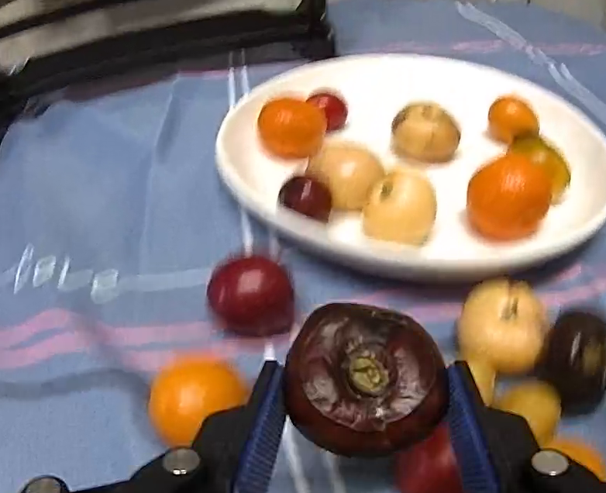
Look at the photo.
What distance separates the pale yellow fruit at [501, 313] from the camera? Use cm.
18.2 cm
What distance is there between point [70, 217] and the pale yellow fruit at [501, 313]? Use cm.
25.6 cm
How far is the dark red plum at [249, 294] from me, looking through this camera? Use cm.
19.7 cm
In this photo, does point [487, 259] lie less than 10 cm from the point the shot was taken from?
No
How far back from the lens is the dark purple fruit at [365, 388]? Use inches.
4.4 in
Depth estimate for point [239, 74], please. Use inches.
17.6 in
